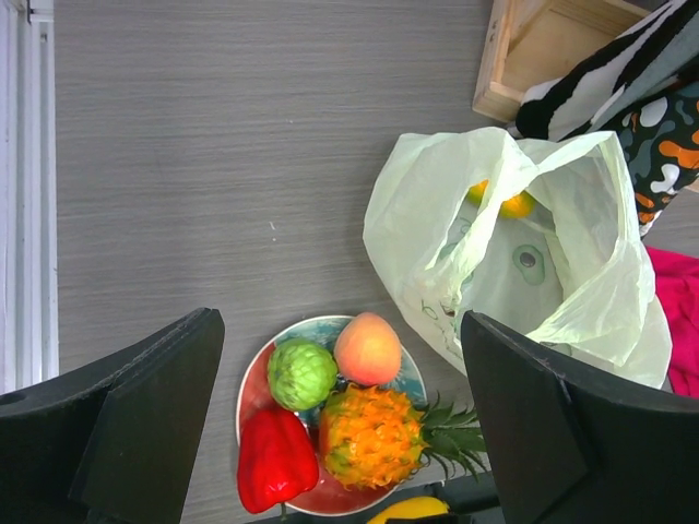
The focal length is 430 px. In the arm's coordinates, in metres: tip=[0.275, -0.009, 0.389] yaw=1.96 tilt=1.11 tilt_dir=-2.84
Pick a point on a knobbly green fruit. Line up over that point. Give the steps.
Knobbly green fruit: at (300, 374)
Going straight down, the gripper lands at: (290, 347)
Gap right in the picture ≈ 0.011 m
Gap up in the picture ≈ -0.027 m
Picture right, in the arm's axes = (cos(yaw), sin(yaw)) = (cos(1.96), sin(1.96)) = (-0.379, 0.925)
Picture up, in the arm's axes = (-sin(yaw), cos(yaw)) = (-0.925, -0.379)
Move = gap right × picture right + gap up × picture up = 0.011 × (-0.379, 0.925) + (-0.027) × (-0.925, -0.379) = (0.021, 0.020) m
Target = tip + move = (0.275, -0.009) + (0.021, 0.020) = (0.296, 0.011) m
Distance to move = √(0.021² + 0.020²) = 0.029 m
Lined up before the move (within 0.02 m)? 0.029 ≥ 0.02, so no
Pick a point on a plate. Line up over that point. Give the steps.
Plate: at (249, 378)
Going straight down, the gripper lands at: (290, 347)
Gap right in the picture ≈ -0.041 m
Gap up in the picture ≈ -0.032 m
Picture right, in the arm's axes = (cos(yaw), sin(yaw)) = (cos(1.96), sin(1.96)) = (-0.379, 0.925)
Picture up, in the arm's axes = (-sin(yaw), cos(yaw)) = (-0.925, -0.379)
Move = gap right × picture right + gap up × picture up = -0.041 × (-0.379, 0.925) + (-0.032) × (-0.925, -0.379) = (0.045, -0.026) m
Target = tip + move = (0.275, -0.009) + (0.045, -0.026) = (0.320, -0.035) m
Distance to move = √(0.045² + (-0.026)²) = 0.052 m
Lined up before the move (within 0.02 m)? 0.052 ≥ 0.02, so no
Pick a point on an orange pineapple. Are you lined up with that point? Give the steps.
Orange pineapple: at (370, 436)
Going straight down, the gripper lands at: (290, 347)
Gap right in the picture ≈ 0.075 m
Gap up in the picture ≈ -0.083 m
Picture right, in the arm's axes = (cos(yaw), sin(yaw)) = (cos(1.96), sin(1.96)) = (-0.379, 0.925)
Picture up, in the arm's axes = (-sin(yaw), cos(yaw)) = (-0.925, -0.379)
Move = gap right × picture right + gap up × picture up = 0.075 × (-0.379, 0.925) + (-0.083) × (-0.925, -0.379) = (0.048, 0.101) m
Target = tip + move = (0.275, -0.009) + (0.048, 0.101) = (0.323, 0.092) m
Distance to move = √(0.048² + 0.101²) = 0.112 m
Lined up (within 0.02 m)? 0.112 ≥ 0.02, so no
